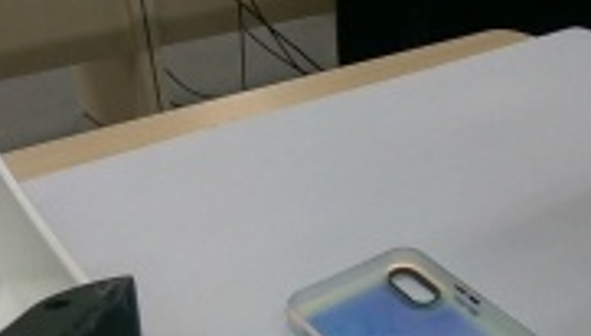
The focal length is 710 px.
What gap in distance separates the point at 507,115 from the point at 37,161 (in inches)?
12.95

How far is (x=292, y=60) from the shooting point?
1.963 meters

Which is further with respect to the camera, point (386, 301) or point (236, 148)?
point (236, 148)

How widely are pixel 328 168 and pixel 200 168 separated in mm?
78

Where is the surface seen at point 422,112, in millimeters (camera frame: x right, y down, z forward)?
(93, -40, 512)

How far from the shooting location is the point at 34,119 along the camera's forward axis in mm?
2150

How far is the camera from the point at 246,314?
318mm

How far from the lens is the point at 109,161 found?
0.466 meters

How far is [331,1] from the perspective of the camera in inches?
76.43

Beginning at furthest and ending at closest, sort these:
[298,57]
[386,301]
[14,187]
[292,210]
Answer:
[298,57] > [292,210] > [386,301] > [14,187]

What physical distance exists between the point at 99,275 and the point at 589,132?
0.325m

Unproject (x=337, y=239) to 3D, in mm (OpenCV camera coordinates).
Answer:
(23, 38, 370)

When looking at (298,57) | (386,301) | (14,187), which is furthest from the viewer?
(298,57)

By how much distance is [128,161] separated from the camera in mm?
464

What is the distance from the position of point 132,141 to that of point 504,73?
29.5 centimetres

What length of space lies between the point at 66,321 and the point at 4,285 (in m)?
0.279

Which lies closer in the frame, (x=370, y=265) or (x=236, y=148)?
(x=370, y=265)

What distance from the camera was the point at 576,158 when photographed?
438 millimetres

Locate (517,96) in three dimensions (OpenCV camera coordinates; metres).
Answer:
(0.170, -0.055, 0.532)

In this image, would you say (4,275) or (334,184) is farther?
(334,184)

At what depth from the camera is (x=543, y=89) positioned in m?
0.539

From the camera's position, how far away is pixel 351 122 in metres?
0.503

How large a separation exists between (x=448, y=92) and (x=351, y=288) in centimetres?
25.9
